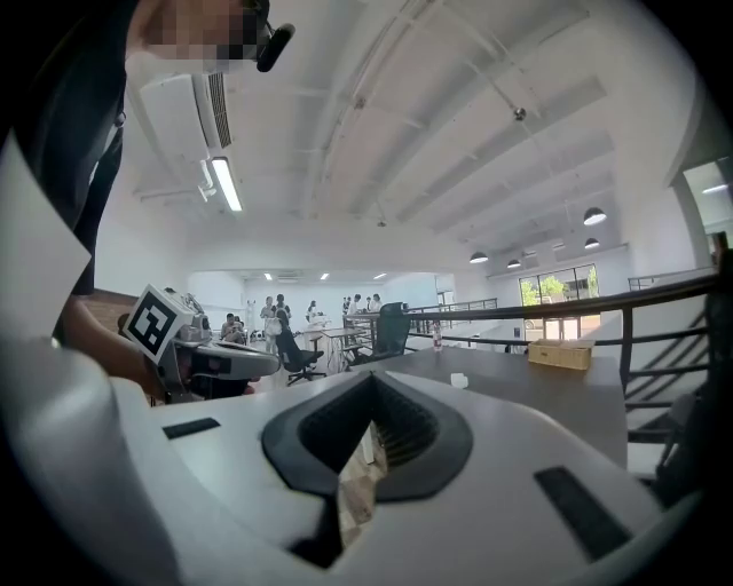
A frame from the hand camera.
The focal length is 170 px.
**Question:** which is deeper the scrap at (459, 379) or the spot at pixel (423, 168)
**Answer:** Seen from the camera, of the scrap at (459, 379) and the spot at pixel (423, 168) the further one is the spot at pixel (423, 168).

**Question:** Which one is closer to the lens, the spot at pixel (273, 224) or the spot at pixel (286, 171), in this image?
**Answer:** Looking at the spot at pixel (273, 224) and the spot at pixel (286, 171), what sits nearer the lens is the spot at pixel (286, 171).

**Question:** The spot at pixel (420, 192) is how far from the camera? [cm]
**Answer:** Looking through the camera, the spot at pixel (420, 192) is about 389 cm away.

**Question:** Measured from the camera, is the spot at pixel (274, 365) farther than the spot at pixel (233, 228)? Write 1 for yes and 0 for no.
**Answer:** 0

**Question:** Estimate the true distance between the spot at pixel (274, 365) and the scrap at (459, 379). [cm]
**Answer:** The segment joining the spot at pixel (274, 365) and the scrap at (459, 379) has a length of 70 cm.

